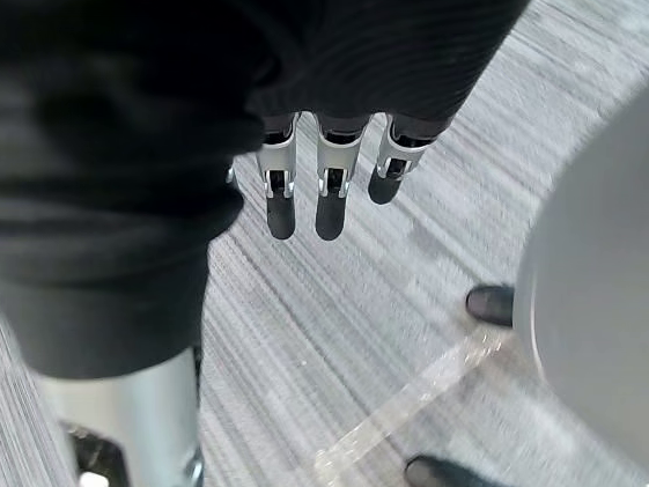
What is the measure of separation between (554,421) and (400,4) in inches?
24.37

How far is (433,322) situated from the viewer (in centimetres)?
58.2

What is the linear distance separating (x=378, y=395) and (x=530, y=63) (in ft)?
2.014

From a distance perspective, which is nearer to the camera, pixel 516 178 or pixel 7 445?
pixel 516 178

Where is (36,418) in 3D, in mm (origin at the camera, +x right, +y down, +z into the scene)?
(-742, 451, 846)

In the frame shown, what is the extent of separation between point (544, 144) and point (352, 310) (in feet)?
1.354

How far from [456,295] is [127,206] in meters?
0.591

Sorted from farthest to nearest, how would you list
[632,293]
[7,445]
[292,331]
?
[7,445] → [292,331] → [632,293]

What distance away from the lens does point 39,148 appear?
44 millimetres

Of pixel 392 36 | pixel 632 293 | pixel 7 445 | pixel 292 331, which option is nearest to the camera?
pixel 392 36

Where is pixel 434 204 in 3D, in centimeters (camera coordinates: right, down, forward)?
(18.8, -6.8, 61.6)

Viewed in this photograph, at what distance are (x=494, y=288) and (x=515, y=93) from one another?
33.2 cm

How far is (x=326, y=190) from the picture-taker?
15.9 cm

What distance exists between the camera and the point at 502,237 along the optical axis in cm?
57.0

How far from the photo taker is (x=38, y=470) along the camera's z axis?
811 mm

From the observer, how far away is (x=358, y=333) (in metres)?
0.618

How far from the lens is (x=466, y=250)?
1.917 feet

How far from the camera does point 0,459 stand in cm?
87.2

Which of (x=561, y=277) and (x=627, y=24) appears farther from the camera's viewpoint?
(x=627, y=24)

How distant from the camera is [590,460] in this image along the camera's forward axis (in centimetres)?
48.3

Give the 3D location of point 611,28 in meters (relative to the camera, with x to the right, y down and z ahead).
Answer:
(0.461, -0.347, 0.584)

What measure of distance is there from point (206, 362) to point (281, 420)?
7.84 inches

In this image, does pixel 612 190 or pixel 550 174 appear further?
pixel 550 174
